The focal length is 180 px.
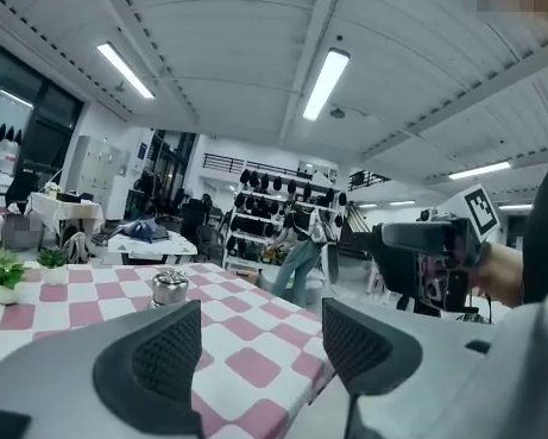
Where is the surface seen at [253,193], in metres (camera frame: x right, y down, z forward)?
(-0.345, -0.452, 3.042)

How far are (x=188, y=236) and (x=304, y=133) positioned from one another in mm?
2913

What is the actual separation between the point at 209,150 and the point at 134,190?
2321 mm

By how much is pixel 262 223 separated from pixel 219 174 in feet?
7.462

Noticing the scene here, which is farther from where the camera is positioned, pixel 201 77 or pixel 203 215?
pixel 203 215

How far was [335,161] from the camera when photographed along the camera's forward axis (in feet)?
12.403

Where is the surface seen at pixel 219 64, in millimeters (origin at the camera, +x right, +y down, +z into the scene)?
(-684, -2013, 1815)

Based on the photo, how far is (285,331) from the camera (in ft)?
1.265

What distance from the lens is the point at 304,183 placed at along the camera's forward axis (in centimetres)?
315.4

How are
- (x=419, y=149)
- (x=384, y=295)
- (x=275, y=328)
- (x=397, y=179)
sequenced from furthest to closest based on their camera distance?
1. (x=397, y=179)
2. (x=384, y=295)
3. (x=419, y=149)
4. (x=275, y=328)

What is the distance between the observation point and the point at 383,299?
10.027 ft

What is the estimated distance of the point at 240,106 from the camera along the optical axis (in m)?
2.773

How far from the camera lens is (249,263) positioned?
2961 millimetres

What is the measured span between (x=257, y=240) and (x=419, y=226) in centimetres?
292.4

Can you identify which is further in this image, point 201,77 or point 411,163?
point 411,163

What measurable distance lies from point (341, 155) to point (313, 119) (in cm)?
174.6

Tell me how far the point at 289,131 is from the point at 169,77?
235.6 cm

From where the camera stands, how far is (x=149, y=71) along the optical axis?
1.842 m

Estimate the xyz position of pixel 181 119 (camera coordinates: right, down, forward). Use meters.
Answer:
(-2.054, -2.241, 3.383)

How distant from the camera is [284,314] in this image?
0.465 metres

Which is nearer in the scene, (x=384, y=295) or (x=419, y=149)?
(x=419, y=149)

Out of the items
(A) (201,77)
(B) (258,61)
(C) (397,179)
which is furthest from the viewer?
(C) (397,179)

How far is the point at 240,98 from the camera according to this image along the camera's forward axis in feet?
8.331
